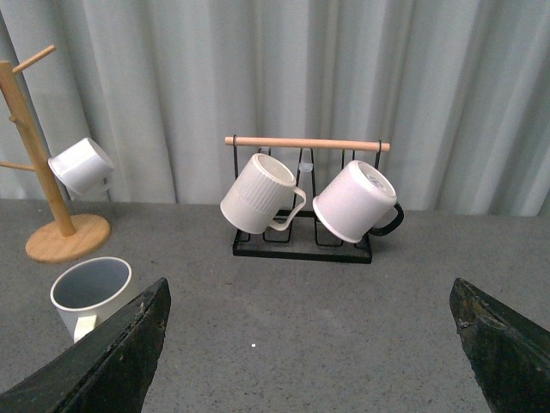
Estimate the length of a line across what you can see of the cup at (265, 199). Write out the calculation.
Real size ≈ 11.5 cm
Edges: (243, 231), (287, 168)
Size in the image = √((287 - 243)² + (231 - 168)²) = 77 px
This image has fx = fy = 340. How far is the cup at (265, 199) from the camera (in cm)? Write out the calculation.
Depth = focal length × real size / size in the image = 340 × 11.5 / 77 = 50.8 cm
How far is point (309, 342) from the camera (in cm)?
41.9
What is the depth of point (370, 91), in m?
0.580
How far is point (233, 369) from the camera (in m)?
0.386
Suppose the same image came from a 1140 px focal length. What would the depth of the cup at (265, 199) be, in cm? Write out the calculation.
Depth = focal length × real size / size in the image = 1140 × 11.5 / 77 = 170.3 cm
